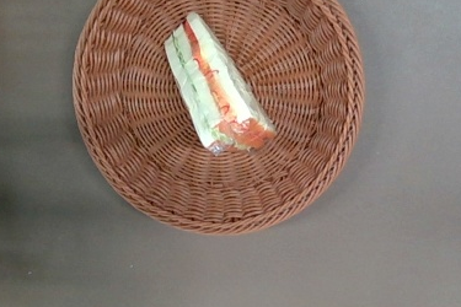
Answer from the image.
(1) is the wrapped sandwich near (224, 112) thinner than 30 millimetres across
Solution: No
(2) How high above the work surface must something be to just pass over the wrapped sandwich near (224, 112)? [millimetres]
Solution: Approx. 129 millimetres
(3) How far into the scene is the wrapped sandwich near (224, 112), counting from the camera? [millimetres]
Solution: Approx. 414 millimetres
